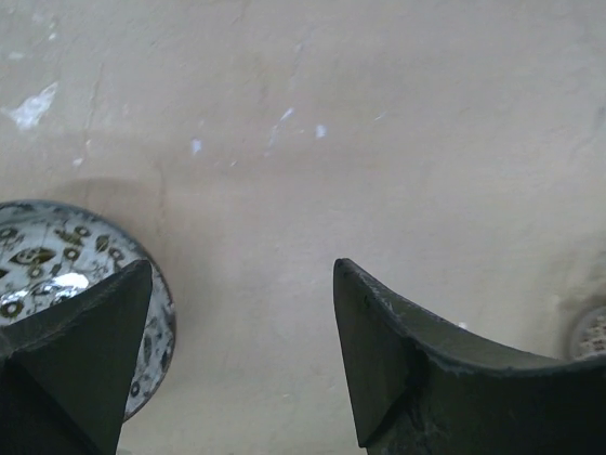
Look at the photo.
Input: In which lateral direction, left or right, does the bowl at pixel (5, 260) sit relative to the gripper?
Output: The lateral correction needed for the bowl at pixel (5, 260) is to the left.
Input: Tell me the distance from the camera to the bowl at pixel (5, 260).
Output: The range from the camera to the bowl at pixel (5, 260) is 8 inches.
